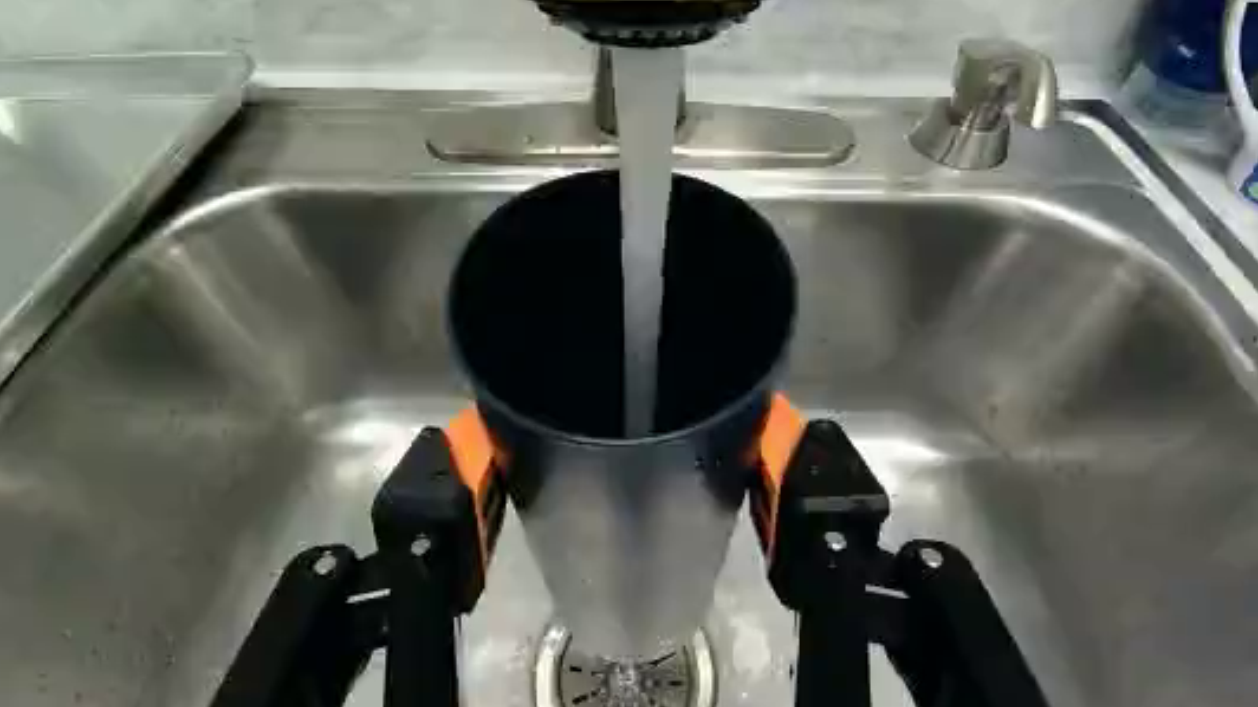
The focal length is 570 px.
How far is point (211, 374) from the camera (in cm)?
34.0
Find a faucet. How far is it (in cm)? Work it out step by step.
Pixel: (996, 74)
Edge pixels: (958, 169), (1026, 47)
Size in the image = sqrt((1026 - 958)**2 + (169 - 47)**2) = 140 px
Physical size ~ 7.3 cm
Depth = focal length * physical size / size in the image = 570 * 7.3 / 140 = 29.7 cm
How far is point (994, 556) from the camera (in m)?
0.368
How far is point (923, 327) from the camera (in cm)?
36.9
